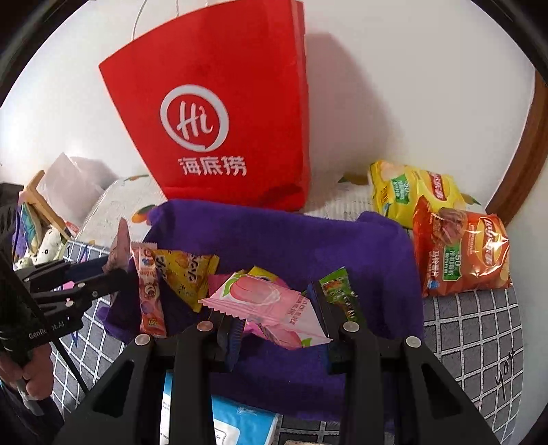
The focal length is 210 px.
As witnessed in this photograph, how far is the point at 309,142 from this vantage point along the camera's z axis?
0.32 metres

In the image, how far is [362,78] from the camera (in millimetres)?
218

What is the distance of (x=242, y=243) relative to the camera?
264mm

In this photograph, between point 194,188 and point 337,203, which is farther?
point 337,203

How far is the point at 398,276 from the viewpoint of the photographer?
0.19 metres

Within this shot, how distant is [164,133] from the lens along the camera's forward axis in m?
0.20

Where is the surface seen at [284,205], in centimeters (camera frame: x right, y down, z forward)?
(0.8, -3.7, 27.6)

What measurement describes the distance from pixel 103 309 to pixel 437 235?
403mm

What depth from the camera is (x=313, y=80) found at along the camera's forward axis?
0.23m

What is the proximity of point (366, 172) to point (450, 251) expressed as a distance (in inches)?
8.33

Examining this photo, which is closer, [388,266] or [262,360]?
[262,360]

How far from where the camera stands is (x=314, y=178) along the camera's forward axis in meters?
0.35

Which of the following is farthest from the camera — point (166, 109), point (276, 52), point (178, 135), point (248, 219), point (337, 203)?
point (337, 203)

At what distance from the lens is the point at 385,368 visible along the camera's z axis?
0.06 meters

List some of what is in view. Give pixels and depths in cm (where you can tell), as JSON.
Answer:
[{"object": "red paper bag", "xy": [219, 113], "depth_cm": 17.6}, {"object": "pink peach packet", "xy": [271, 301], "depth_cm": 9.1}, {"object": "yellow packet", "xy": [185, 270], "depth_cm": 21.2}, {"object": "blue-white pack", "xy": [240, 428]}, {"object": "green packet", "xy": [337, 284], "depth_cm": 18.0}, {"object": "red stick packet", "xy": [149, 291], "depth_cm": 21.0}]

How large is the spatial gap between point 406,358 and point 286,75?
0.662 ft

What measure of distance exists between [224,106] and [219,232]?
0.16m

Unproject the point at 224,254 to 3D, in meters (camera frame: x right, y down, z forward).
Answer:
(-0.067, 0.027, 0.260)
